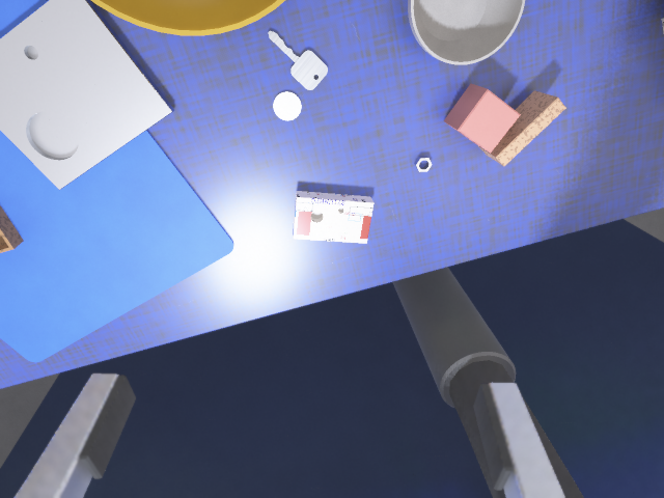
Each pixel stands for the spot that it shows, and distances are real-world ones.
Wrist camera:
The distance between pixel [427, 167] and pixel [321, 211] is 10.4 cm.
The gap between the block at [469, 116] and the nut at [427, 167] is 3.2 cm.
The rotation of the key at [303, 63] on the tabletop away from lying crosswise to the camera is 43 degrees.
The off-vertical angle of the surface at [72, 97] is 90 degrees.
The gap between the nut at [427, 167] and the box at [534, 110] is 4.5 cm.
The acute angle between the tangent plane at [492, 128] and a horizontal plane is 0 degrees.
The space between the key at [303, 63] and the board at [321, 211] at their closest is 8.8 cm.
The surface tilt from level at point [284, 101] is 0 degrees.
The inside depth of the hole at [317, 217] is 0.9 cm.
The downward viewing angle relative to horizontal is 62 degrees.
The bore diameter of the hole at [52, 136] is 3.8 cm.
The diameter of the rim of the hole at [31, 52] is 1.0 cm.
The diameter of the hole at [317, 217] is 1.1 cm.
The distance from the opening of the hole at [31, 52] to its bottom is 0.5 cm.
